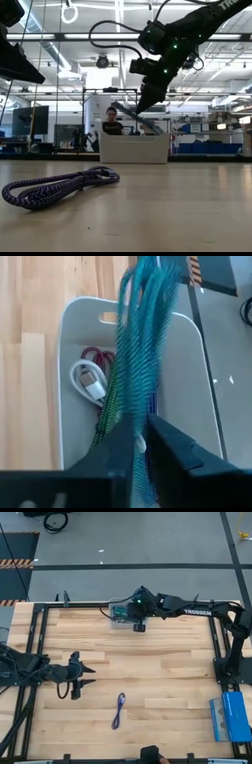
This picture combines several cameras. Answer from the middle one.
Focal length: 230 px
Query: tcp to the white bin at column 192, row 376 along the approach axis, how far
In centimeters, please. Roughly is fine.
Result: 12 centimeters
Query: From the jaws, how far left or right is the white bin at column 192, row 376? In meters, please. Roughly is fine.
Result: 0.06 meters to the right
